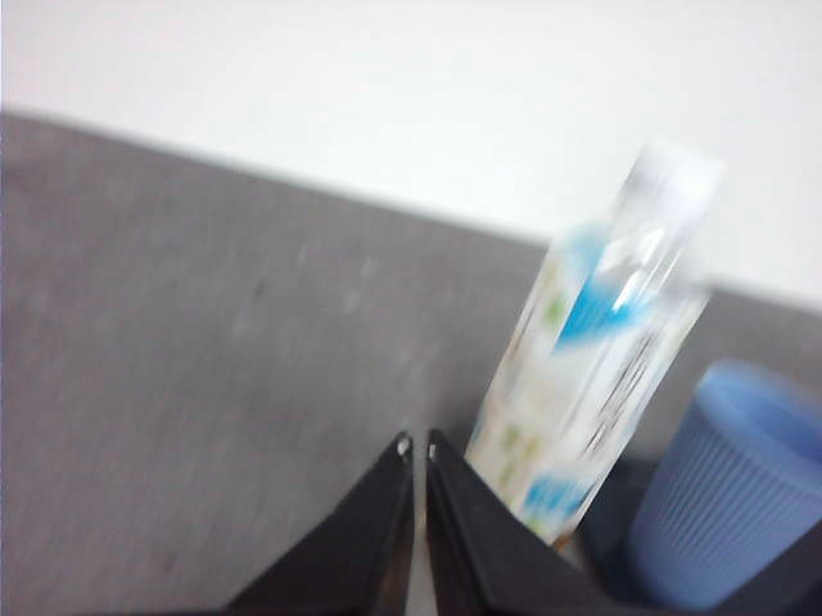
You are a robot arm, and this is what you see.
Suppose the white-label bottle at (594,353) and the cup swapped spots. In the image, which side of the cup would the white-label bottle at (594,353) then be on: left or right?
right

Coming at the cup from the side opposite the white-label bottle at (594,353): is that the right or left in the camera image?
right

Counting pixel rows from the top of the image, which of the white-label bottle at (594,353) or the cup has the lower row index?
the white-label bottle

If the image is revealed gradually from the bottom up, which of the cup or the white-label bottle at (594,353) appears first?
the cup

